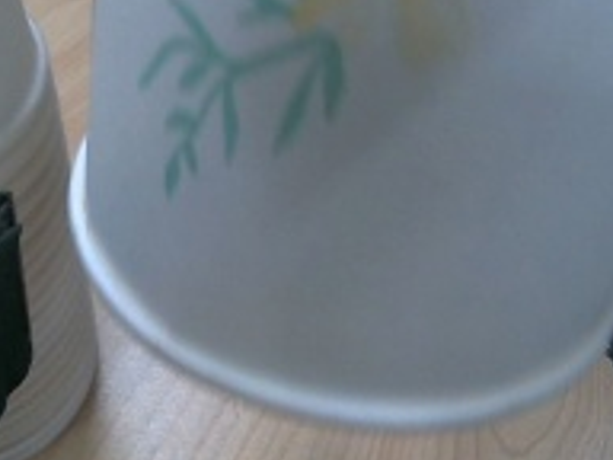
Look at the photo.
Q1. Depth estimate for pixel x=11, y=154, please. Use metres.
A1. 0.117 metres

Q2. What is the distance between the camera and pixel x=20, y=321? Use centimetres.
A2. 9.0 centimetres

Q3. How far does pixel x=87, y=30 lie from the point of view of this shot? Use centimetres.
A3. 30.4 centimetres

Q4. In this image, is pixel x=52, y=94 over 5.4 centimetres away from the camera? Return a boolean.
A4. True

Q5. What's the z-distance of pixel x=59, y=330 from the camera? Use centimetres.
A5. 15.9 centimetres

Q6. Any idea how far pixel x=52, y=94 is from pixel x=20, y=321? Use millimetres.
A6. 56 millimetres

